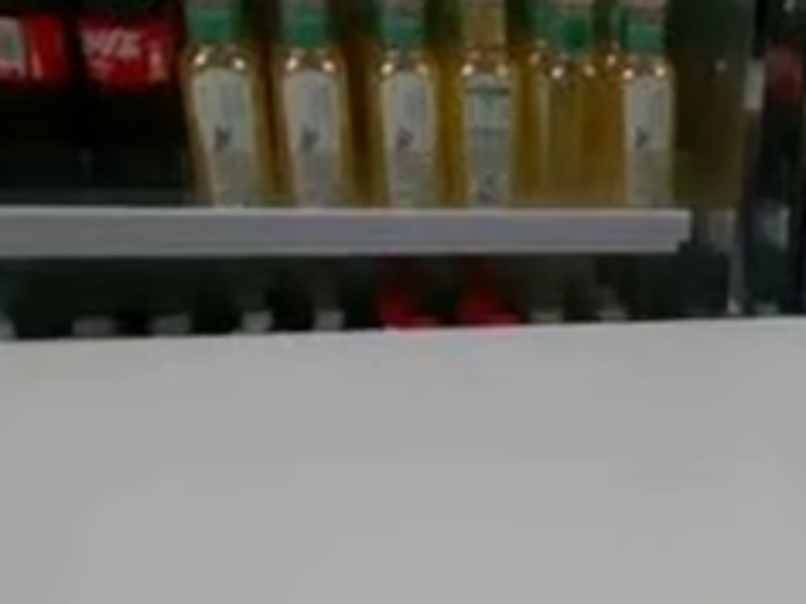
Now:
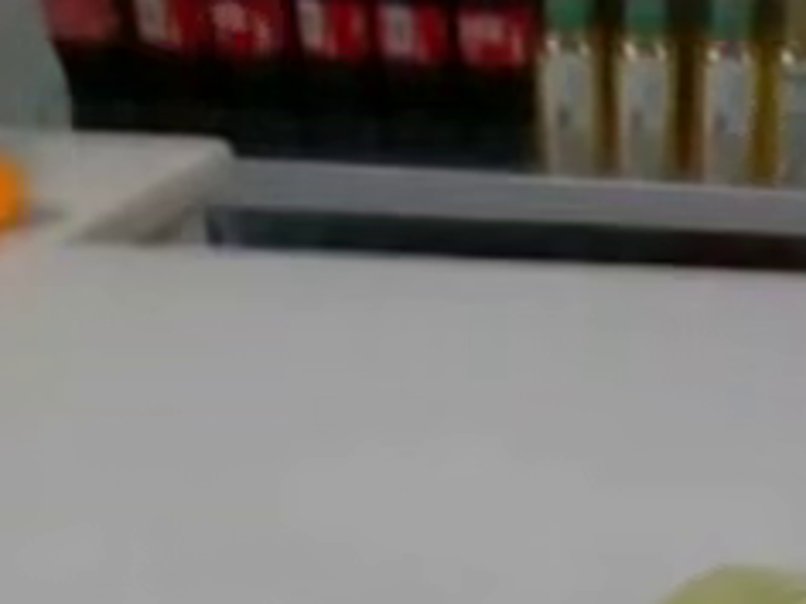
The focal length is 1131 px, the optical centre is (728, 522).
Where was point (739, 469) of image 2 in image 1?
[502, 576]
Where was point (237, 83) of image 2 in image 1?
out of view
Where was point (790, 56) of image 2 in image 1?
[471, 67]
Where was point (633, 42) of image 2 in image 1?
[295, 55]
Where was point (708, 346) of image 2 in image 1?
[439, 422]
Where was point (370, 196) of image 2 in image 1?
out of view
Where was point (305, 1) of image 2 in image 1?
out of view
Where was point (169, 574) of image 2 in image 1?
out of view
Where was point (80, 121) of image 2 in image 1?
out of view
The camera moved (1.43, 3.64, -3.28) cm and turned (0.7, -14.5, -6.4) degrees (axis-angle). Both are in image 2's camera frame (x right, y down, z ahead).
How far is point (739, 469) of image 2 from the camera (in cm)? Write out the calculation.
Match in image 1: (502, 576)
Lens distortion: small
Corrected for the turn = (502, 576) rotated by (-0.7, 14.5, 6.4) degrees = (785, 580)
Shift in y = 580 − 469 = 111 px
Pixels from centre = 580 − 522 = 58 px
Depth = (focal length × move down − pixels from centre × move ahead) / shift = (1131 × 3.64 − 58 × (-3.28)) / 111 = (4116.84 − (-190.24)) / 111 = 4307.08 / 111 = 38.8 cm
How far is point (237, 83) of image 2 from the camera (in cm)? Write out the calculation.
Match in image 1: out of view, so can't triangulate
Depth by eye ≈ 99.3 cm
